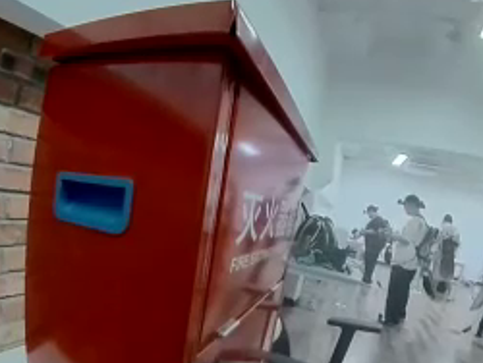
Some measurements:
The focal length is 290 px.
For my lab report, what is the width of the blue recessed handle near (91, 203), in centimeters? 4 cm
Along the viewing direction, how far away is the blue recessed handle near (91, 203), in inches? 8 in
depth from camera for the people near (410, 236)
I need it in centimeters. 317 cm
